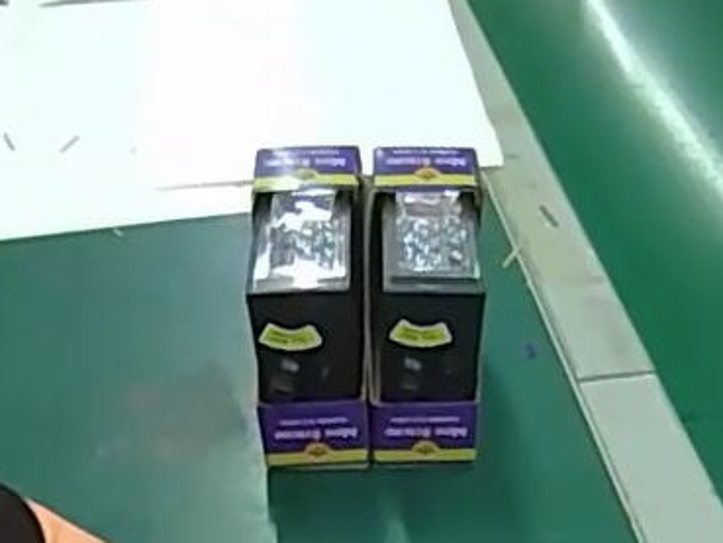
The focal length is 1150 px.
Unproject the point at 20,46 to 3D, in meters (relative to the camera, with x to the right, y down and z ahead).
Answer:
(-0.227, -0.150, 0.794)

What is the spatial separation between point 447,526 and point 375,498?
0.111 feet

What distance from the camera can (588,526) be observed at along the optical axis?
47.1cm

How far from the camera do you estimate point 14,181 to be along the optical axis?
0.710 meters

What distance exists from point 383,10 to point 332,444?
1.573 ft

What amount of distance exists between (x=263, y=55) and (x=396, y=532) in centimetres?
58.8

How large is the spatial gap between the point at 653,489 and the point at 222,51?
632mm

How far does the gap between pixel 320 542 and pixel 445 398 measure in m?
0.078

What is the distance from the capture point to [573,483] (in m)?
0.490

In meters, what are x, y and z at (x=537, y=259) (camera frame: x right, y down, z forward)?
(0.094, -0.006, 0.613)

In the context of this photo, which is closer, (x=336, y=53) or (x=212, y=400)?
(x=212, y=400)

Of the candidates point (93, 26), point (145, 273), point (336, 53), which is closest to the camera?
point (145, 273)

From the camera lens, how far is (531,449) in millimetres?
509

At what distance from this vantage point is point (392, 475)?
0.495 m

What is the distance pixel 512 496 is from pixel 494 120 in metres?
0.297

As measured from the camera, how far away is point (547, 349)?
1.814 ft

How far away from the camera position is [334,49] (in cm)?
92.2

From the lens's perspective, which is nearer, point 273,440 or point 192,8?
point 273,440

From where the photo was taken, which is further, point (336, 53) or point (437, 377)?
point (336, 53)

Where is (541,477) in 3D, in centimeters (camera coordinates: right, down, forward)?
(7.8, 8.9, 49.3)

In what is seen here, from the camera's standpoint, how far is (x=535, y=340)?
0.556 meters

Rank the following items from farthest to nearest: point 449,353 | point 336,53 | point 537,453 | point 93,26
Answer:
point 336,53 > point 93,26 > point 537,453 > point 449,353

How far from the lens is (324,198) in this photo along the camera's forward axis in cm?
48.5
